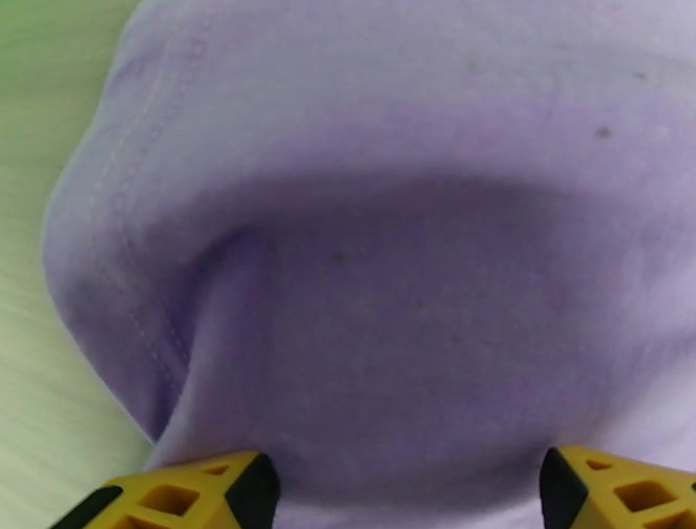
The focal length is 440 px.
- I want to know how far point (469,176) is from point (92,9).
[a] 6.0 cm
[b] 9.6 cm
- b
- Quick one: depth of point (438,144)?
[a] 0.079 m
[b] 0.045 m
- a
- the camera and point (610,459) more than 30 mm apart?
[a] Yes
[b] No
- a
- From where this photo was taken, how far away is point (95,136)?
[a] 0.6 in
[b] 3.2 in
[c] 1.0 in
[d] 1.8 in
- b
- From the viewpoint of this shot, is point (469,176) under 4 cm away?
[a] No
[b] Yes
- a
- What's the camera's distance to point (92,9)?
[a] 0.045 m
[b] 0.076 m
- b
